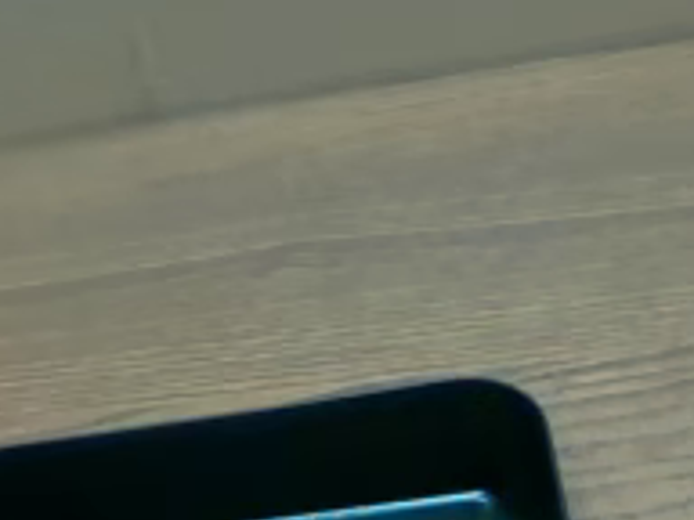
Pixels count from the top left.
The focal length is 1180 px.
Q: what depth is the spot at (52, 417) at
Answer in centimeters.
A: 43.5
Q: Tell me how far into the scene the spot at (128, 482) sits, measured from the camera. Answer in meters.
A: 0.357
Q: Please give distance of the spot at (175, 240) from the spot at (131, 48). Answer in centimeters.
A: 14.8
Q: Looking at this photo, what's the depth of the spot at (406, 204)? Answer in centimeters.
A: 51.7
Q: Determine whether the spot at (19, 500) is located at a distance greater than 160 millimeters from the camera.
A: yes
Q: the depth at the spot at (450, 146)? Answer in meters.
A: 0.556
